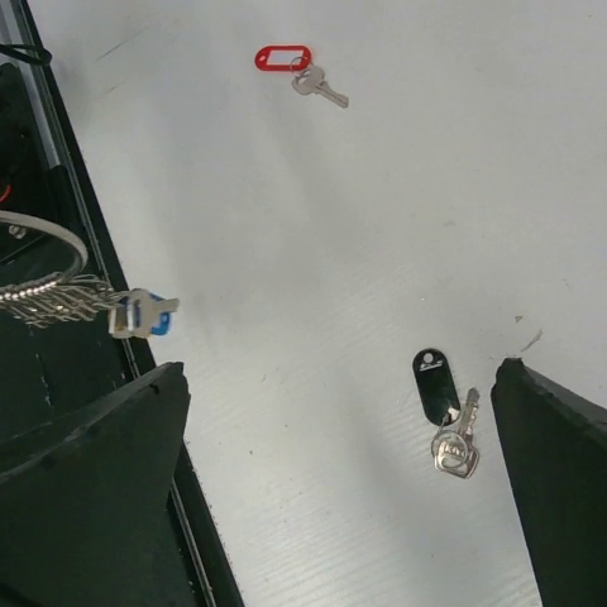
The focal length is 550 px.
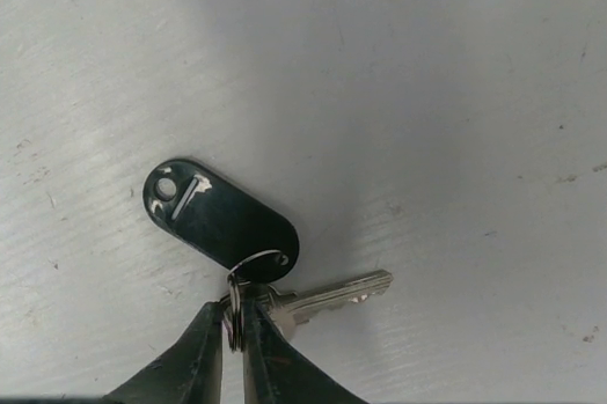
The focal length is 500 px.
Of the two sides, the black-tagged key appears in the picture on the left.
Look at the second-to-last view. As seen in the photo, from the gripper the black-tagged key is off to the right.
